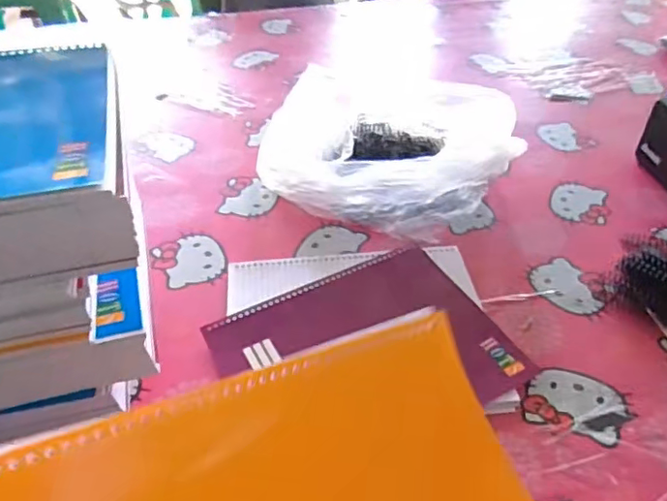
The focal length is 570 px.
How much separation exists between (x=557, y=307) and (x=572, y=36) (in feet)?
2.448

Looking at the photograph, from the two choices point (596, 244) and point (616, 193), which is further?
point (616, 193)

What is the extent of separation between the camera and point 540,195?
0.717 m

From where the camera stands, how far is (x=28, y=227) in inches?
13.48

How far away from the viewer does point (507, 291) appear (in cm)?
59.1

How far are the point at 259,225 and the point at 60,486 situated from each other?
0.442 meters

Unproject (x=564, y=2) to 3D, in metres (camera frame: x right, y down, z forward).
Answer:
(0.522, -0.558, 1.262)

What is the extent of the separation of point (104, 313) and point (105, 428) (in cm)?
18.8

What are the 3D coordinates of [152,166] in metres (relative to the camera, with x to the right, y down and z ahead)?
(-0.235, -0.110, 0.756)

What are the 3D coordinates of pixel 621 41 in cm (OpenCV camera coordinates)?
(55.5, -40.4, 107.8)

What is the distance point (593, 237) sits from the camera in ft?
2.139

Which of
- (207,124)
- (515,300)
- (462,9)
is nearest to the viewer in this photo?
(515,300)

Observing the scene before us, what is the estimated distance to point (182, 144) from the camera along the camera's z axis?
79.8 cm

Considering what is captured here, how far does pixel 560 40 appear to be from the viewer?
3.548 ft

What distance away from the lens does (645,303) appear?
567 millimetres

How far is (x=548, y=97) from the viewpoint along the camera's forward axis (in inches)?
35.80

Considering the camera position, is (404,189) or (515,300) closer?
(515,300)

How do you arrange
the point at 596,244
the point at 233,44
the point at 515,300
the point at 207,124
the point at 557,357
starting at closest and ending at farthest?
the point at 557,357 → the point at 515,300 → the point at 596,244 → the point at 207,124 → the point at 233,44

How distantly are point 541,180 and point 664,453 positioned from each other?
0.379 meters

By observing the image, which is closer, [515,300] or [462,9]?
[515,300]

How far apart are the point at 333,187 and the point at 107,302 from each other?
0.893ft

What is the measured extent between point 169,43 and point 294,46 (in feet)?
0.800

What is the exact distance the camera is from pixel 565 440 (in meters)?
0.467
